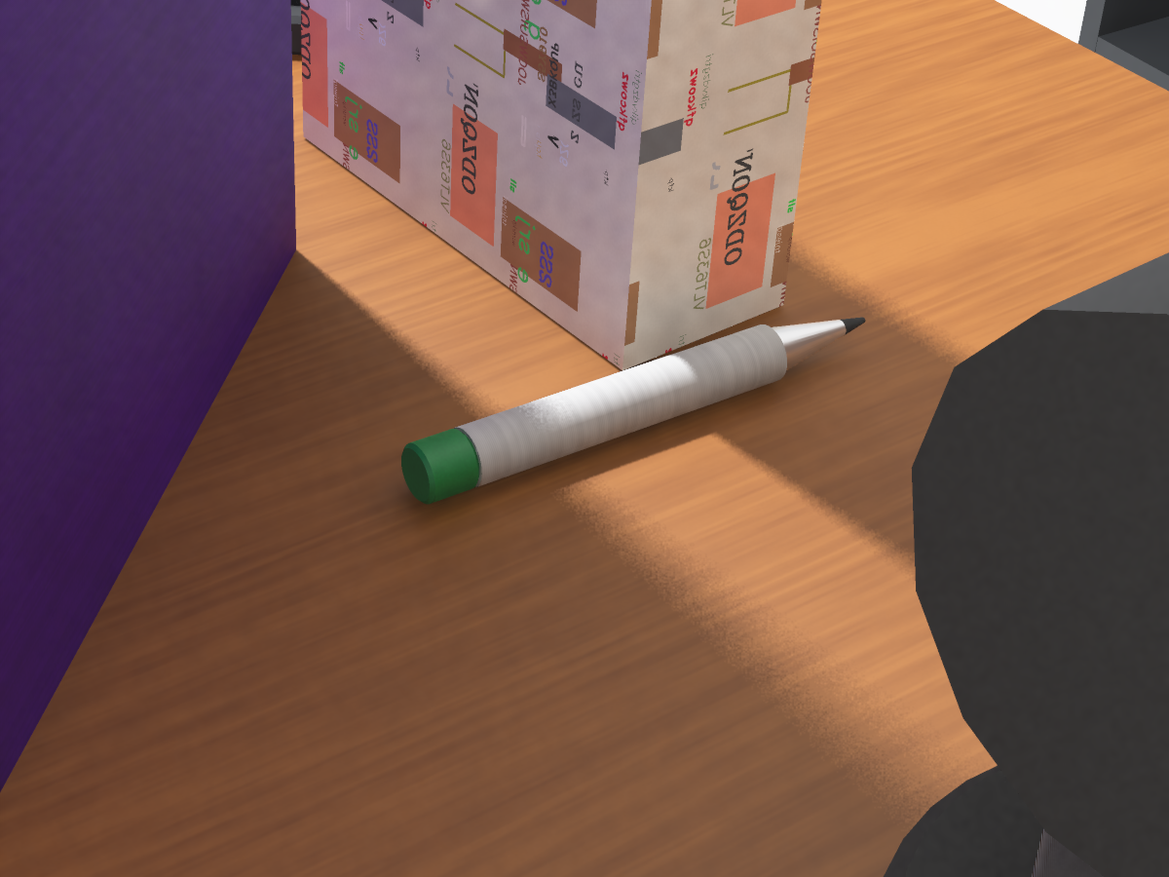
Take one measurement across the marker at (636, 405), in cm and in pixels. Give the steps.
Physical size ≈ 1.5 cm
Edge pixels: (625, 371), (644, 427)
Apparent size = √((644 − 625)² + (427 − 371)²) = 59 px
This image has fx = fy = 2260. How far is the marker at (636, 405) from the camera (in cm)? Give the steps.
Distance = focal length × physical size ÷ apparent size = 2260 × 1.5 ÷ 59 = 57.5 cm
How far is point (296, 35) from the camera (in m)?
0.740
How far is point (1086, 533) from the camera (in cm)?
31.7
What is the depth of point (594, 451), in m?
0.575
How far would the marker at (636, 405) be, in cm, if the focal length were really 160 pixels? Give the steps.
Distance = focal length × physical size ÷ apparent size = 160 × 1.5 ÷ 59 = 4.1 cm
